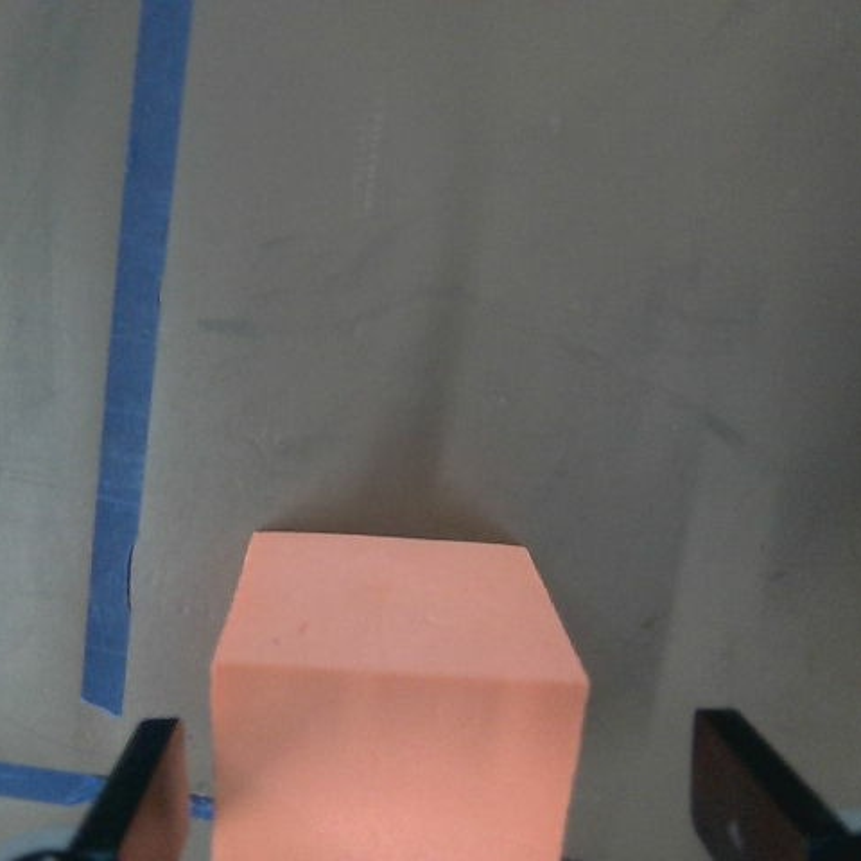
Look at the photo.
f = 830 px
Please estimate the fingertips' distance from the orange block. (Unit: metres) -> 0.033m
